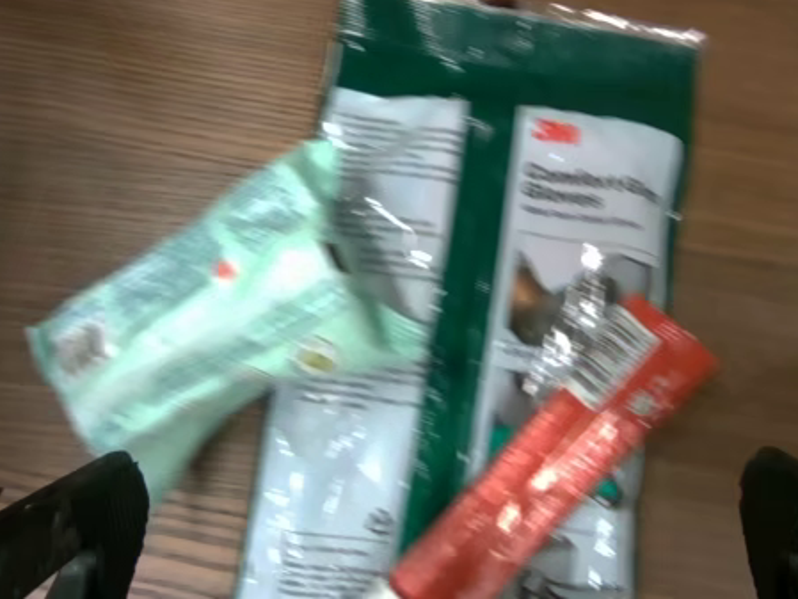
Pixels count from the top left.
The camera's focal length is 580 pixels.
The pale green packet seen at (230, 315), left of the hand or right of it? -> Pretty sure it's left.
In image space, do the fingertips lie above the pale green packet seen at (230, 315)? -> No.
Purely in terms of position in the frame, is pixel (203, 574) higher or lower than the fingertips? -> Pixel (203, 574) is lower in the frame.
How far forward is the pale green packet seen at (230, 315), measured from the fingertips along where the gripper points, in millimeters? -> About 81mm.
